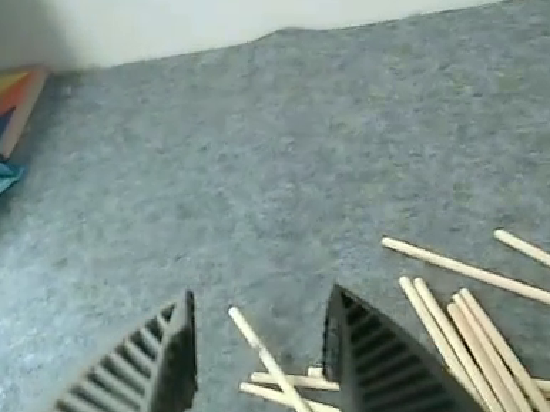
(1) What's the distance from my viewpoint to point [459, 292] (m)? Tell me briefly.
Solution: Point [459, 292] lies at roughly 0.345 m from the camera.
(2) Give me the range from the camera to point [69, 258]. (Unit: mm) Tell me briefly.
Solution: Point [69, 258] appears at a camera distance of 446 mm.
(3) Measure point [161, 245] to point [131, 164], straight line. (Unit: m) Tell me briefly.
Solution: The real-world distance between point [161, 245] and point [131, 164] is approximately 0.091 m.
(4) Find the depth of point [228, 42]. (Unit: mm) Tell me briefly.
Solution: The distance between the lens and point [228, 42] is 560 mm.
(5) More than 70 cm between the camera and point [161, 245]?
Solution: no
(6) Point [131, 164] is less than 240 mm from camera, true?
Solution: no
